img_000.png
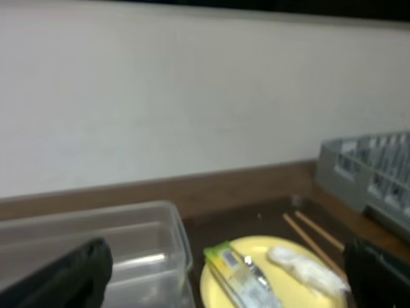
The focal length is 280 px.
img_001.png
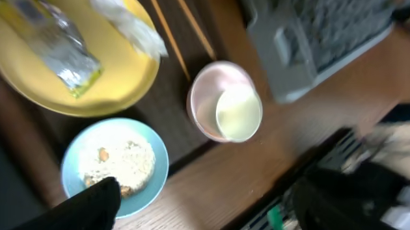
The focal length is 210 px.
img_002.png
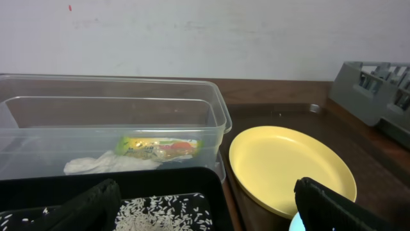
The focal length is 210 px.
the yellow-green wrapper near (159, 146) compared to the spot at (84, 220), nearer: The spot at (84, 220)
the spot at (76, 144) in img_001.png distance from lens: 23.8 centimetres
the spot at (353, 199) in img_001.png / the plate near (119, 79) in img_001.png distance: 40.5 centimetres
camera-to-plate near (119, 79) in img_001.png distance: 29.5 centimetres
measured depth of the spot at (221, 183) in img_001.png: 36.9 centimetres
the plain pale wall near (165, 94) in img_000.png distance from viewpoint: 59.1 centimetres
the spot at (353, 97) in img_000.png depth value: 73.0 centimetres
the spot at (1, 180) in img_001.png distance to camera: 23.4 centimetres
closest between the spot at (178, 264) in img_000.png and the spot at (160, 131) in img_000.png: The spot at (178, 264) in img_000.png
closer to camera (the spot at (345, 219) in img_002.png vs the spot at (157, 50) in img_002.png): The spot at (345, 219) in img_002.png
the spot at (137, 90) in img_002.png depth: 33.0 centimetres
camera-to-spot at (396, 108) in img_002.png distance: 41.8 centimetres
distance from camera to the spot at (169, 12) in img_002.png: 50.1 centimetres
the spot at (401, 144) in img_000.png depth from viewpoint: 72.2 centimetres
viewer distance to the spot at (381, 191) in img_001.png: 31.8 centimetres
